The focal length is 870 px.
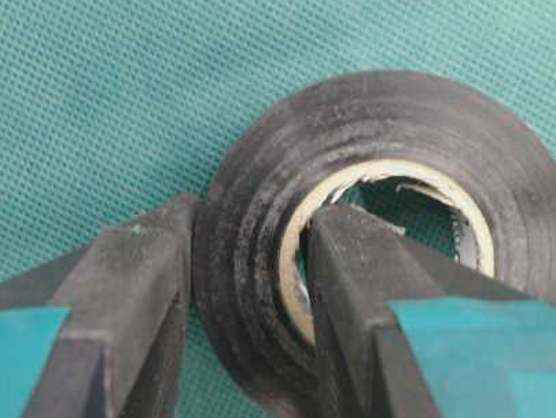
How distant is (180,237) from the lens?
13.7 cm

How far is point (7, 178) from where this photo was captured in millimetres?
166

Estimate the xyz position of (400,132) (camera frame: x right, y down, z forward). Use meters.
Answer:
(0.020, -0.012, 0.143)

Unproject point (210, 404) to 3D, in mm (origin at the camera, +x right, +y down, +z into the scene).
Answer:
(-13, 38, 172)

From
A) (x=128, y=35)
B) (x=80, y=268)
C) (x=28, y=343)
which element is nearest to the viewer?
(x=28, y=343)

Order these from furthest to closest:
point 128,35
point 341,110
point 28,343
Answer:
point 128,35 > point 341,110 > point 28,343

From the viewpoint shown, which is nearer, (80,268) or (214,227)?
(80,268)

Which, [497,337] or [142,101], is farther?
[142,101]

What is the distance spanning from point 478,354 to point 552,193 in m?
0.06

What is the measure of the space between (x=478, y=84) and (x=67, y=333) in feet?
0.33

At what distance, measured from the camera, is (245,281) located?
145 millimetres

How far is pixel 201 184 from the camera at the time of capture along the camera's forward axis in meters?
0.17

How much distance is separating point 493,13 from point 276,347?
2.95 inches

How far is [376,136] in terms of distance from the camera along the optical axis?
0.468ft

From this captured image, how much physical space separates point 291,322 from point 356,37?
2.21 inches

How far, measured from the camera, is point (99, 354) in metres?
0.09

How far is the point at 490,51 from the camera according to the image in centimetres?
16.6

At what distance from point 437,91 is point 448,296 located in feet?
0.16

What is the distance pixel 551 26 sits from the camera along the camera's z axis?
166 mm

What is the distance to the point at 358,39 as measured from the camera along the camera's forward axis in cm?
16.5

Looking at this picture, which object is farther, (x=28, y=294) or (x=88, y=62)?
(x=88, y=62)

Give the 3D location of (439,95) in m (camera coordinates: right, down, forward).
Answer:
(0.026, -0.019, 0.144)

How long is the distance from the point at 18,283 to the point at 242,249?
0.04 m
